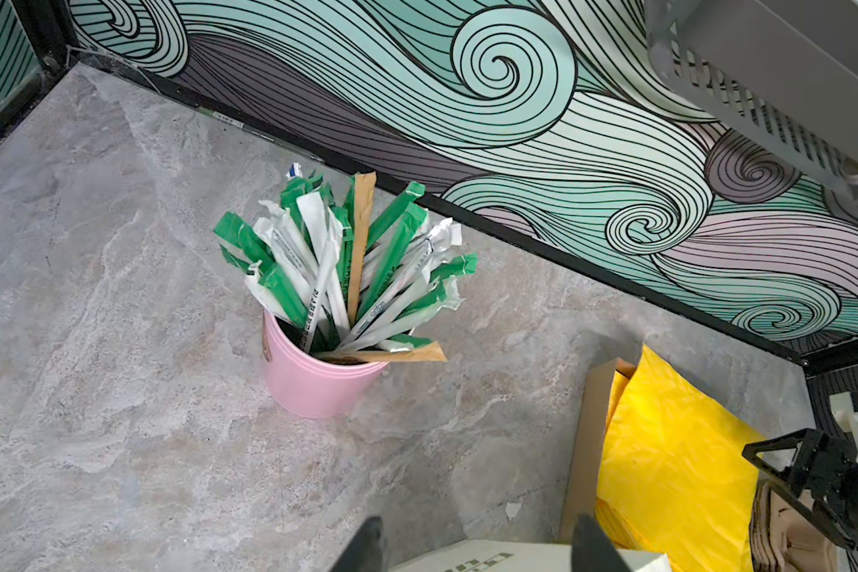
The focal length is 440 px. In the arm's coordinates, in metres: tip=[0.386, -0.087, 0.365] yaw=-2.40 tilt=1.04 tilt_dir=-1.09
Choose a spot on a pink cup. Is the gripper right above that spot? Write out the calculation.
Pink cup: pixel (315, 388)
Where the gripper would land: (308, 542)
Gap right in the image ≈ -0.022 m
Gap up in the image ≈ 0.095 m
Image right, in the arm's axes = (cos(yaw), sin(yaw)) = (cos(-2.40), sin(-2.40)) = (-0.737, -0.675)
Image up, in the arm's axes = (-sin(yaw), cos(yaw)) = (0.675, -0.737)
Move = gap right * image right + gap up * image up = -0.022 * (-0.737, -0.675) + 0.095 * (0.675, -0.737) = (0.080, -0.055) m
New position = tip + move = (0.386, -0.087) + (0.080, -0.055) = (0.466, -0.142) m
Length of the move = sqrt(0.080^2 + (-0.055)^2) = 0.097 m
Lined up (within 0.02 m)? 0.097 >= 0.02, so no
